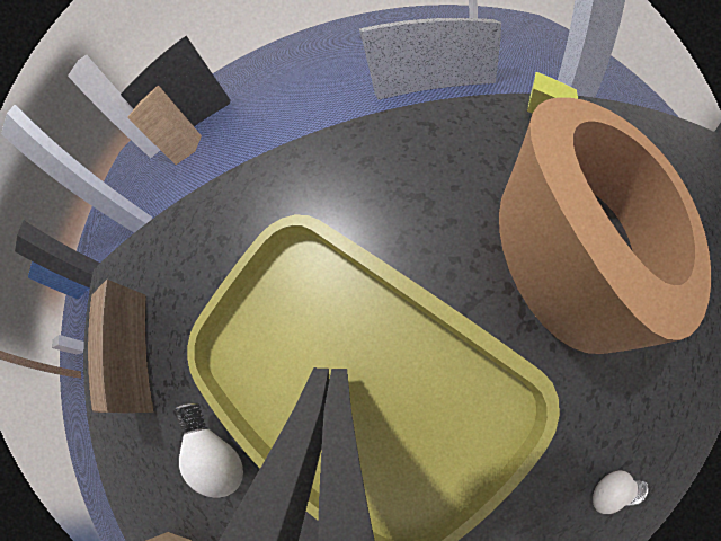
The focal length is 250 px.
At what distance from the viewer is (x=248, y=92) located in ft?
5.43

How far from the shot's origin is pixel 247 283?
0.382ft

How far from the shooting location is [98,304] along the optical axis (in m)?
0.10

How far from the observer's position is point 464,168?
11.6 cm

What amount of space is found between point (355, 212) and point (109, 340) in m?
0.18

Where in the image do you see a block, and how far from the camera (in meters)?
(118, 351), 0.098 meters

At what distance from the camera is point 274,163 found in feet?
0.49

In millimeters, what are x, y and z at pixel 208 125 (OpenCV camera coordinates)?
(-1327, -1268, 1599)

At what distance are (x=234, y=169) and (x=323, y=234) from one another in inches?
4.55

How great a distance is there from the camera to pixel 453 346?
3.40 inches

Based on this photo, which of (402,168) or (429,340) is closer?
(429,340)

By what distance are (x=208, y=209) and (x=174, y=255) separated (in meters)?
0.04

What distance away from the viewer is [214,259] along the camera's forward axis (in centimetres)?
13.2

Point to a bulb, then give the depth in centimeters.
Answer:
(206, 457), 6.7 centimeters

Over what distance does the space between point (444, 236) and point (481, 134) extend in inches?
3.14

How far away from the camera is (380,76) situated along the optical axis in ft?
3.31

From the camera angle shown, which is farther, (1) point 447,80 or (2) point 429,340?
(1) point 447,80

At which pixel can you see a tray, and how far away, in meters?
(402, 379), 0.086 meters

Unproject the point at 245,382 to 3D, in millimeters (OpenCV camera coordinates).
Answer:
(-54, 53, 98)

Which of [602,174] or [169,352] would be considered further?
[169,352]
